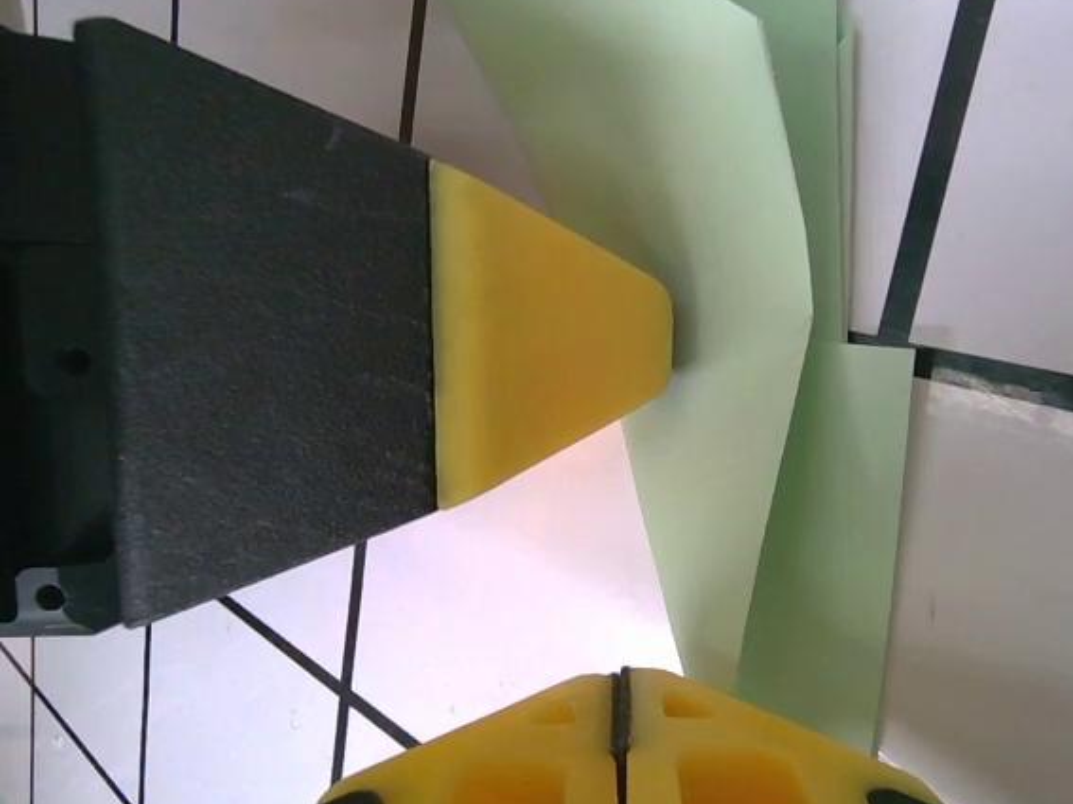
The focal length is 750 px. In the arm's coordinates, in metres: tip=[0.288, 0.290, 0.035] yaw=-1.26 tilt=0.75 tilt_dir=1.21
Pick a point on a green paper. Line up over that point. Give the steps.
Green paper: at (814, 657)
Going straight down, the gripper lands at: (712, 663)
Offset right in the image: about 0.015 m
Offset up in the image: about 0.004 m
Image right, in the arm's axes = (cos(yaw), sin(yaw)) = (cos(-1.26), sin(-1.26)) = (0.306, -0.952)
Image up, in the arm's axes = (-sin(yaw), cos(yaw)) = (0.952, 0.306)
Move = offset right * image right + offset up * image up = 0.015 * (0.306, -0.952) + 0.004 * (0.952, 0.306) = (0.008, -0.013) m
Target = tip + move = (0.288, 0.290) + (0.008, -0.013) = (0.296, 0.277) m
Distance to move = sqrt(0.008^2 + (-0.013)^2) = 0.015 m
Lined up to begin with (within 0.02 m)? 0.015 < 0.02, so yes
